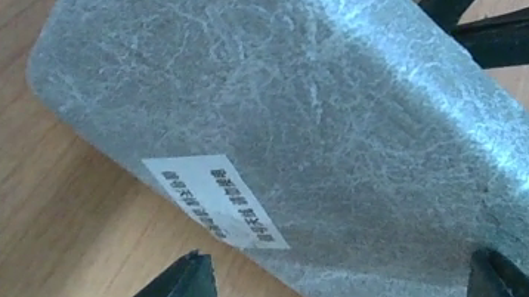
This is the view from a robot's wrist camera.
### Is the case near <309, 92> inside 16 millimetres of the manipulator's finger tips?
no

